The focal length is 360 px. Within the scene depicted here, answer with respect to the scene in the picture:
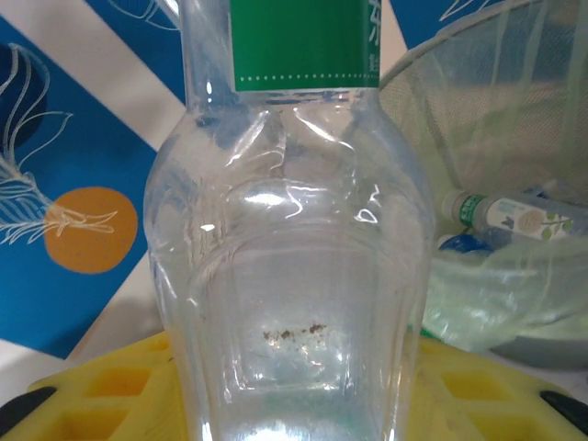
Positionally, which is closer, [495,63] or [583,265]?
[583,265]

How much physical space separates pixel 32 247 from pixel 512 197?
2.285ft

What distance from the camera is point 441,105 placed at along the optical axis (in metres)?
0.375

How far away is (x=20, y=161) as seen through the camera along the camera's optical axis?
0.559 m

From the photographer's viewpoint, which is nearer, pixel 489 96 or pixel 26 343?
pixel 489 96

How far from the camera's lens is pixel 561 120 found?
1.185 feet

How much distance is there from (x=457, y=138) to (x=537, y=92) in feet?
0.277

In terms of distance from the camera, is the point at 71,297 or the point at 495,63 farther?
the point at 71,297

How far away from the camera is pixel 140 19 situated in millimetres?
631

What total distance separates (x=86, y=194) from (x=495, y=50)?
636mm

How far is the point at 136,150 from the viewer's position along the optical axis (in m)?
0.674

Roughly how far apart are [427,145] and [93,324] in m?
0.663

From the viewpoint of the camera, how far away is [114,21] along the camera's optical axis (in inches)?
23.86

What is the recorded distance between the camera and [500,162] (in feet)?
1.399

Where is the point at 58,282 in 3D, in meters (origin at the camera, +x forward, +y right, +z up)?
(0.627, -0.410, -0.108)

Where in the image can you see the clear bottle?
[289,231]

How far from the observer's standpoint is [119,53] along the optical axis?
2.038 ft

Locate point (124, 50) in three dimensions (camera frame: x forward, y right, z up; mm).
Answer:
(626, -293, 297)
